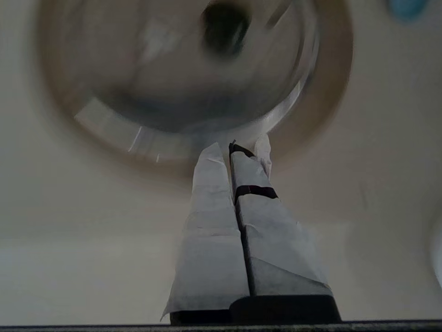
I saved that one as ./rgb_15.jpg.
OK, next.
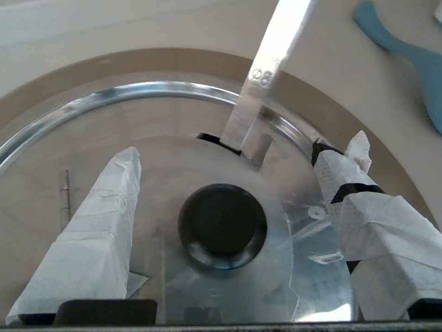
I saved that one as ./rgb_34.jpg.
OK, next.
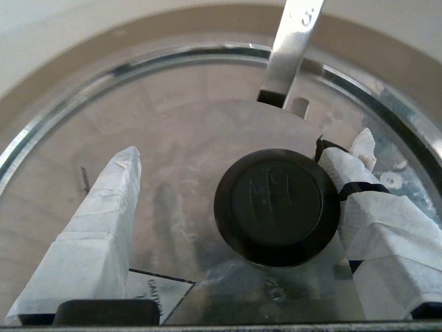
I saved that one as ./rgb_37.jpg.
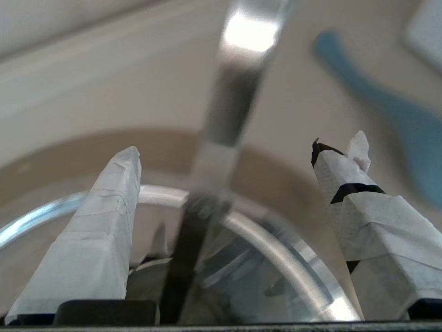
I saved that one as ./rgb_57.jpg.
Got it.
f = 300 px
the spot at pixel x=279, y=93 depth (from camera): 21 cm
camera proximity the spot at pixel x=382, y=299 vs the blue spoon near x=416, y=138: the spot at pixel x=382, y=299
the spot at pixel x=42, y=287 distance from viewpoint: 6 cm
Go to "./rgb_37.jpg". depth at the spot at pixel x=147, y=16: 18 cm
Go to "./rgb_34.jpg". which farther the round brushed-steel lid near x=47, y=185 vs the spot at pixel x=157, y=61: the spot at pixel x=157, y=61
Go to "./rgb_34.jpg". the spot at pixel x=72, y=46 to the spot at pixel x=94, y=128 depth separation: 3 cm
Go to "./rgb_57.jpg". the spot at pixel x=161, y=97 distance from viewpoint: 19 cm
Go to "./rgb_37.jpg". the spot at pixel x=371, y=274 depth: 8 cm
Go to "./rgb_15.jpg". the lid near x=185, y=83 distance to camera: 27 cm
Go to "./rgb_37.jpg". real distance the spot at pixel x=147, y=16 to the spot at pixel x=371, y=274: 18 cm
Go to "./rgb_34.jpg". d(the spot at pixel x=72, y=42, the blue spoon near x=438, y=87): 28 cm
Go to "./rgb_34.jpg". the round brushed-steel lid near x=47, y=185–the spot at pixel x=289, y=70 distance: 19 cm
